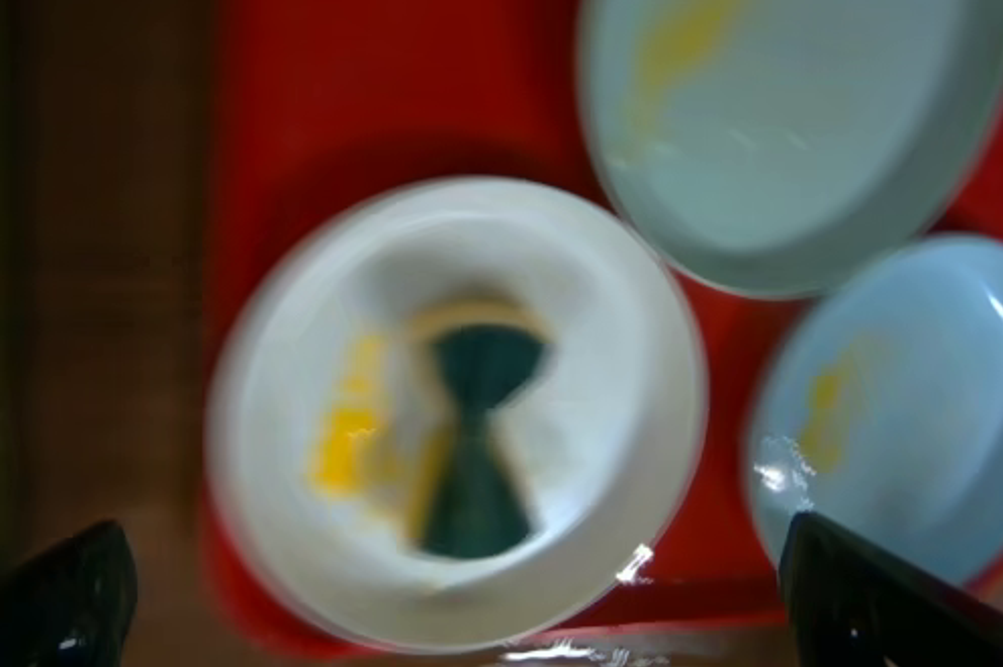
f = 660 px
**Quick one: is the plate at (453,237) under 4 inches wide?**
No.

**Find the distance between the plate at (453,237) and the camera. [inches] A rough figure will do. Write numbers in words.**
Ten inches.

